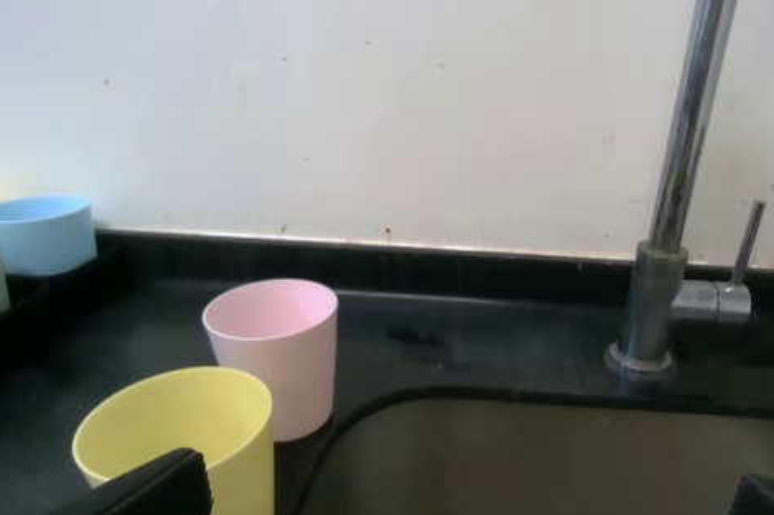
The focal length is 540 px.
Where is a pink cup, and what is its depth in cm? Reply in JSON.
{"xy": [270, 318], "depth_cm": 35.8}
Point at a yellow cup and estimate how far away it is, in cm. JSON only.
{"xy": [198, 408], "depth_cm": 26.9}
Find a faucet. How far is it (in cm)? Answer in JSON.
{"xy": [666, 298], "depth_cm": 39.7}
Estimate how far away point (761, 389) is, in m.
0.407
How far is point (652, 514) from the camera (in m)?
0.433
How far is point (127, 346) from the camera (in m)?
0.426
